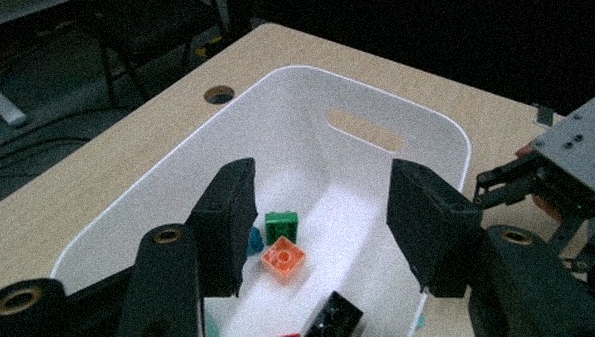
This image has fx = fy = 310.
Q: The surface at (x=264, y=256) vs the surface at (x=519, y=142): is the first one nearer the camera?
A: Yep.
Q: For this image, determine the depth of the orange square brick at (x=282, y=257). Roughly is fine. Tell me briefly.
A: Maybe 298 mm.
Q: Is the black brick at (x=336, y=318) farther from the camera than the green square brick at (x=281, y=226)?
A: Nope.
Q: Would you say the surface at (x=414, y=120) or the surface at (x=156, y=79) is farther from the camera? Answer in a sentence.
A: The surface at (x=156, y=79) is farther.
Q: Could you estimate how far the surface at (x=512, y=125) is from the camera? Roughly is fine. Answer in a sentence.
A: It's 455 mm away.
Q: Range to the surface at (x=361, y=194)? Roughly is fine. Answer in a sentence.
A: It's roughly 357 mm from the lens.
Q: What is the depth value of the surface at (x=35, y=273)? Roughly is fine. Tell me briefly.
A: Depth: 309 mm.
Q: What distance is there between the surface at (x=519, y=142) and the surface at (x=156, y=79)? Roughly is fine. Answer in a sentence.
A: I'd say 1633 mm.
